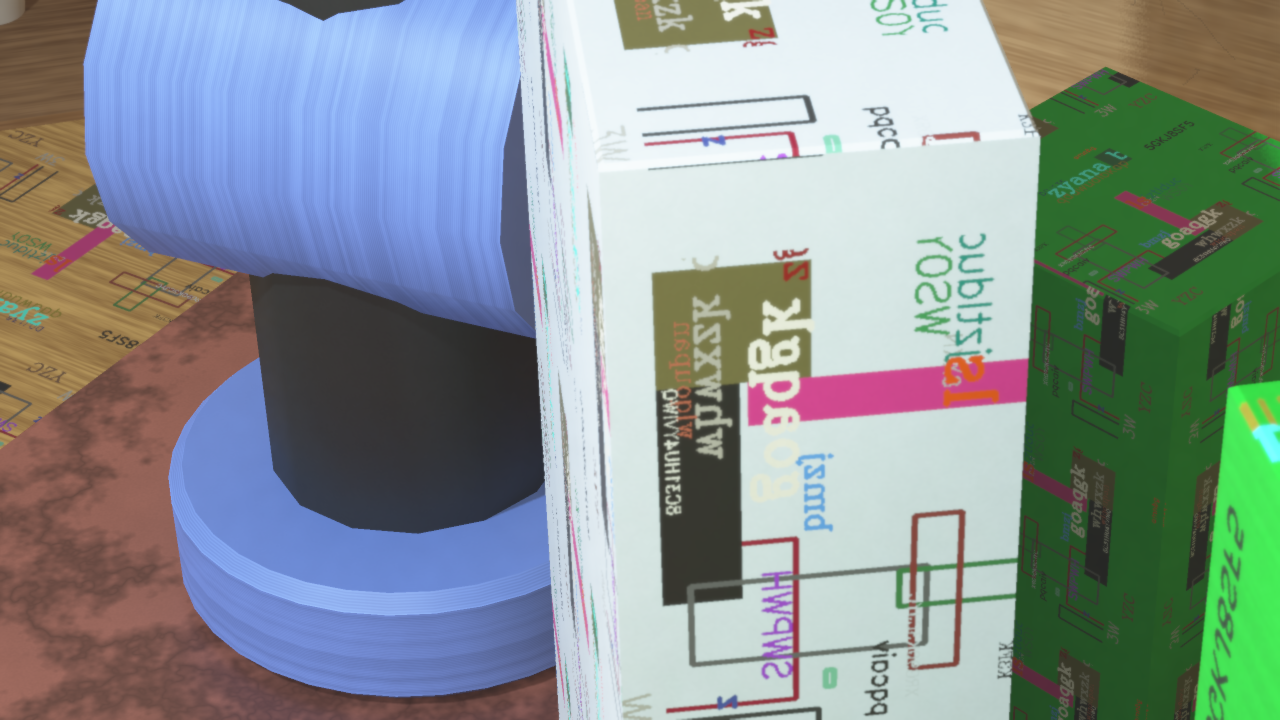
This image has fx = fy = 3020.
pixel (445, 243) vs pixel (546, 141) nearer - pixel (546, 141)
pixel (242, 297) vs pixel (735, 440) nearer - pixel (735, 440)
pixel (513, 622) vs pixel (973, 134) nearer - pixel (973, 134)
pixel (1026, 18) depth estimate - 1031 millimeters
pixel (242, 297) to pixel (546, 141) dist - 401 millimeters
measured distance pixel (445, 243) to pixel (513, 622) - 116 millimeters
dist pixel (735, 440) to pixel (1026, 18) - 626 millimeters
